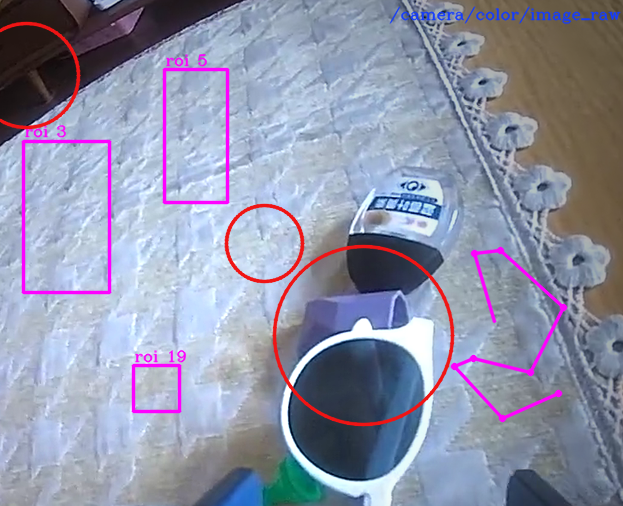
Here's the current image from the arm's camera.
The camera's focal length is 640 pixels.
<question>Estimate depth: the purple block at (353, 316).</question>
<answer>20.6 centimeters</answer>
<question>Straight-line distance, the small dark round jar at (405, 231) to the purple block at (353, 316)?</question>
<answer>3.6 centimeters</answer>
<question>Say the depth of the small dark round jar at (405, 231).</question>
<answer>21.8 centimeters</answer>
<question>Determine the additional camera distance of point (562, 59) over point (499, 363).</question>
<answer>6.9 centimeters</answer>
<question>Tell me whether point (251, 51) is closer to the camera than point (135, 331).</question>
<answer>Nope</answer>
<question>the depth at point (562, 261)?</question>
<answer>20.0 centimeters</answer>
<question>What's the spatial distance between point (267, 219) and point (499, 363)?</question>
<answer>12.4 centimeters</answer>
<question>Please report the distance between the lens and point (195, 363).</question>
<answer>24.6 centimeters</answer>
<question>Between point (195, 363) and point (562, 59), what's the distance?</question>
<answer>20.3 centimeters</answer>
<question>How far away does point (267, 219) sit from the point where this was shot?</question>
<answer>27.6 centimeters</answer>
